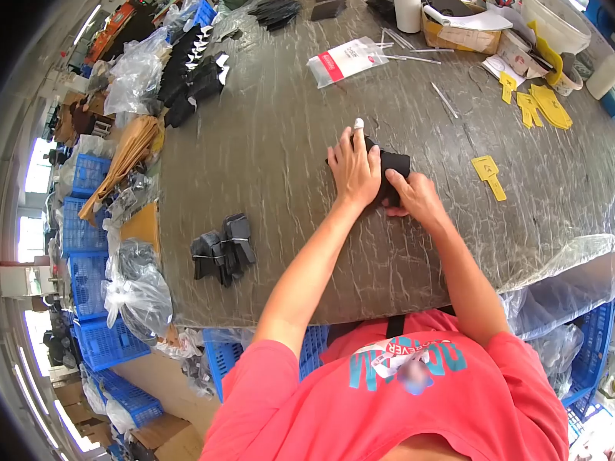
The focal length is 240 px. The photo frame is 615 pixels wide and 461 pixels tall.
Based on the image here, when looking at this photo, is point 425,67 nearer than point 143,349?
Yes

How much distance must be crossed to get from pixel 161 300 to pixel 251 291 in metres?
0.30

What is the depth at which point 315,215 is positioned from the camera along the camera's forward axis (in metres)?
0.45

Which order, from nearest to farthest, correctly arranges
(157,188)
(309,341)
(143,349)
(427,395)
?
(427,395) < (157,188) < (309,341) < (143,349)

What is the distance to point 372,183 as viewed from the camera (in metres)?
0.35

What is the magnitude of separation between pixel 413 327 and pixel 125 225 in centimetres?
102.0

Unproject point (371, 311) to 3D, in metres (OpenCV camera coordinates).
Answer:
(0.113, 0.145, 0.393)

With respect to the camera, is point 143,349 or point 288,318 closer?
point 288,318

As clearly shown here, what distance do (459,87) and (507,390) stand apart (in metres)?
0.54

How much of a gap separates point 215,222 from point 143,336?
19.77 inches

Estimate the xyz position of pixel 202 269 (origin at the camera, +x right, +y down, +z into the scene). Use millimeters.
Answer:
(-249, 88, 515)

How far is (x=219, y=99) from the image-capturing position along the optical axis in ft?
1.94

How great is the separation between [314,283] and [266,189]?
0.25 metres

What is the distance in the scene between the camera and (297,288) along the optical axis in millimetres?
318

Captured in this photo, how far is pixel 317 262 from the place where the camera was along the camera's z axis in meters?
0.34

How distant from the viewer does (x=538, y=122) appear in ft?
0.92

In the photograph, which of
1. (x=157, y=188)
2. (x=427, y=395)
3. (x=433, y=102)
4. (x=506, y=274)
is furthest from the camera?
(x=157, y=188)

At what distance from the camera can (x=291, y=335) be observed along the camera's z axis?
1.005 ft

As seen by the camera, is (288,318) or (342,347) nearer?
(288,318)

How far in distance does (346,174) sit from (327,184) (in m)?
0.08

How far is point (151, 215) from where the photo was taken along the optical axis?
656 millimetres

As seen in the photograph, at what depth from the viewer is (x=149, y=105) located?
712 millimetres

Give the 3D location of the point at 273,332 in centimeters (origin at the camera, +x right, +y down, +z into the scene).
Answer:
(-4.6, 13.3, 28.7)
